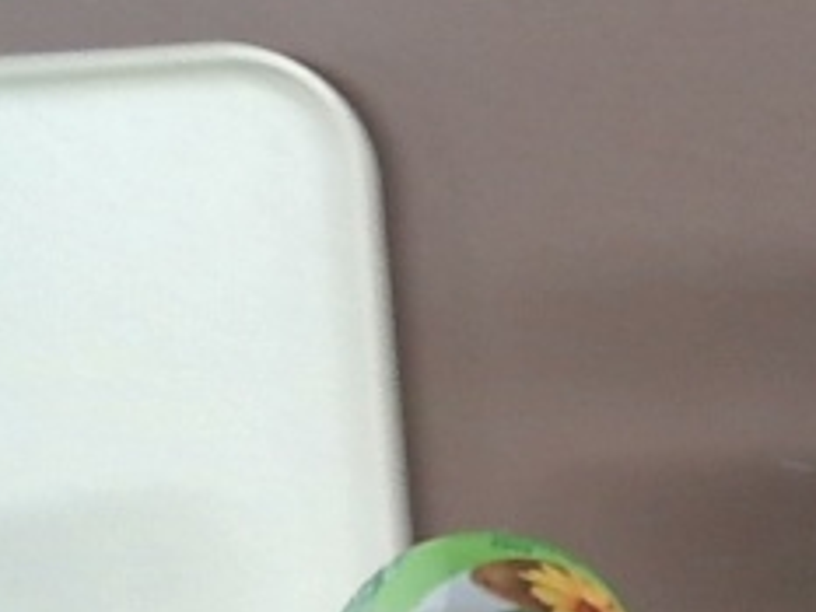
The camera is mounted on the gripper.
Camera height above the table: 35 cm
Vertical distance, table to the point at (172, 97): 0 cm
